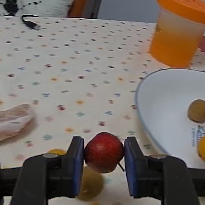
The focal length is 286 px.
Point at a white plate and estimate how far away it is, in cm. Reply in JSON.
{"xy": [162, 84], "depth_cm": 33.6}
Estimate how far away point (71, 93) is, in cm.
32.4
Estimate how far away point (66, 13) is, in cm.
79.7
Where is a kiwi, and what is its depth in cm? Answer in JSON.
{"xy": [90, 183], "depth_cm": 20.2}
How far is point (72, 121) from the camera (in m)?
0.286
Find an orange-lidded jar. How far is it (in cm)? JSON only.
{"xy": [181, 28], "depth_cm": 42.1}
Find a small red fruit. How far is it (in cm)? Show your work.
Pixel: (104, 152)
Edge pixels: (89, 168), (118, 138)
Size in the image = √((118 - 89)² + (168 - 138)²) = 42 px
Real size ≈ 2.1 cm
Distance = focal length × real size / size in the image = 286 × 2.1 / 42 = 14.3 cm
